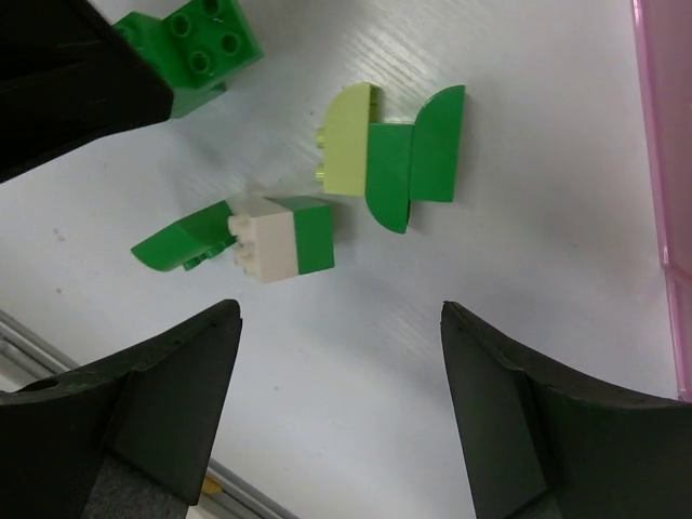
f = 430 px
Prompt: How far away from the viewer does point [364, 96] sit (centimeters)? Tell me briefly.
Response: 17.5 cm from the camera.

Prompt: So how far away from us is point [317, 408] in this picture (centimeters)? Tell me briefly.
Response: 27.0 cm, roughly.

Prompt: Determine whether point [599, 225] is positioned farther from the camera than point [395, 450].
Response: no

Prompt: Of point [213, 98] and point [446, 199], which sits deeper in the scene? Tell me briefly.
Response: Point [213, 98] is farther.

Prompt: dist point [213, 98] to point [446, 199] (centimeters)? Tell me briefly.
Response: 12.8 cm

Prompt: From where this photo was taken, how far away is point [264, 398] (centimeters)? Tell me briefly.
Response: 27.5 cm or so.

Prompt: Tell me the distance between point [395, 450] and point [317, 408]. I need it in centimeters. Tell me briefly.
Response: Around 5.7 cm.

